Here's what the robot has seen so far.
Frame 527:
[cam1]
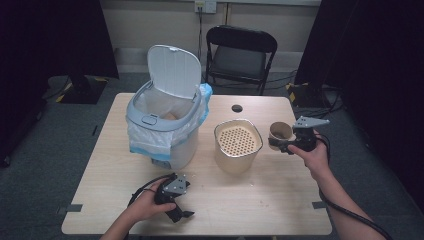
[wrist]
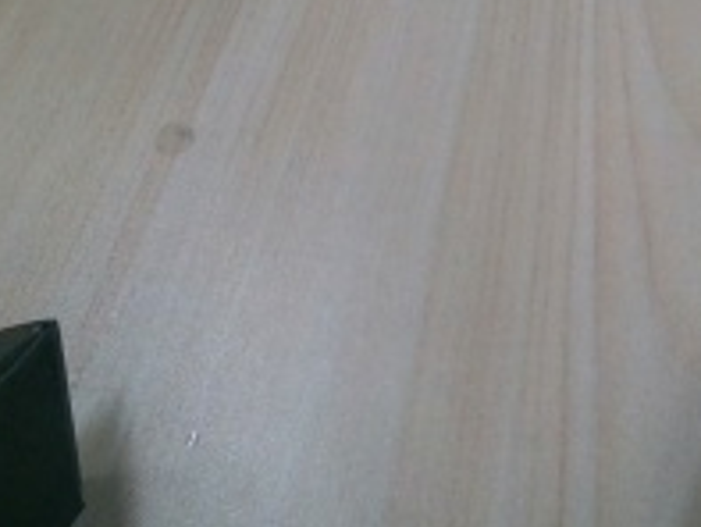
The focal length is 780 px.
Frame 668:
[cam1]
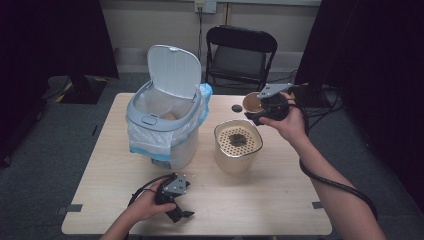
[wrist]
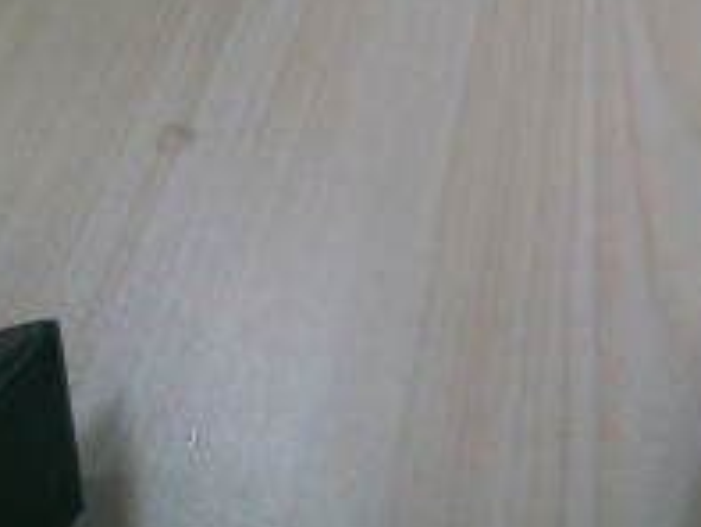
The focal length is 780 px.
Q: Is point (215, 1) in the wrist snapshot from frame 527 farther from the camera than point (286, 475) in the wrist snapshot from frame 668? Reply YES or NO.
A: YES.
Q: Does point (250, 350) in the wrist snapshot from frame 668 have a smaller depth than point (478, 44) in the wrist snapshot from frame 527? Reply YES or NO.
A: YES.
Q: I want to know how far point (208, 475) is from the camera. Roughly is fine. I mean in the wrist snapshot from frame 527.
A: 10 centimetres.
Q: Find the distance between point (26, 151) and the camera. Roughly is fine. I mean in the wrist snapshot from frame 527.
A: 12 centimetres.
